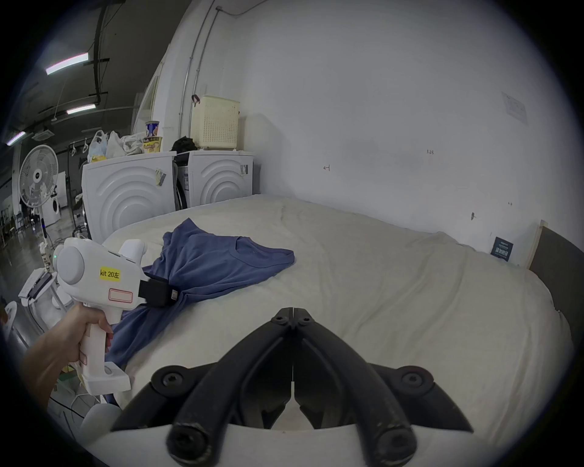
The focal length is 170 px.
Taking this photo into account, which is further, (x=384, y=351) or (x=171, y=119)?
(x=171, y=119)

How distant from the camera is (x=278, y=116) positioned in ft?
3.940

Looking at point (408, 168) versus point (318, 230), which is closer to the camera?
point (318, 230)

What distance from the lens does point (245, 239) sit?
0.487m

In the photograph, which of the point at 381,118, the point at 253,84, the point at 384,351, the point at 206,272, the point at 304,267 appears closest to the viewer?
the point at 384,351

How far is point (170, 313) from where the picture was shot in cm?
23.9

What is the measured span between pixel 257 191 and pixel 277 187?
0.792ft

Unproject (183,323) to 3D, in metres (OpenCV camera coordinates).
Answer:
(-0.180, 0.151, 0.227)

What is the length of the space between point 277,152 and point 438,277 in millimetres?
1338

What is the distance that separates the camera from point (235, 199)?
1044 mm

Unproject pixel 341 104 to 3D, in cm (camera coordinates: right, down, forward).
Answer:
(32.6, -85.1, 90.3)

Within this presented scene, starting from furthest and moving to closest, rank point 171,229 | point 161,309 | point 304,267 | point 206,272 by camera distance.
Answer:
point 171,229 → point 304,267 → point 206,272 → point 161,309

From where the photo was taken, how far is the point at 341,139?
0.985m

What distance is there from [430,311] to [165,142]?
2.198 meters

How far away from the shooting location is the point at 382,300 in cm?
30.8

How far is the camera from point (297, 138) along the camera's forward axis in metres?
1.168

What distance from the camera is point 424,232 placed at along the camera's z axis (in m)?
0.760

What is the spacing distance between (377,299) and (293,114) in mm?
1331

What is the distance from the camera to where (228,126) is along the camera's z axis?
48.60 inches

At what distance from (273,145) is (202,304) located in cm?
134.0

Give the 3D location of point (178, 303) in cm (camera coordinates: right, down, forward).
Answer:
(-20.9, 12.9, 25.9)

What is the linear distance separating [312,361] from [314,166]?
122.3cm

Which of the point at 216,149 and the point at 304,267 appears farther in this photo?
the point at 216,149
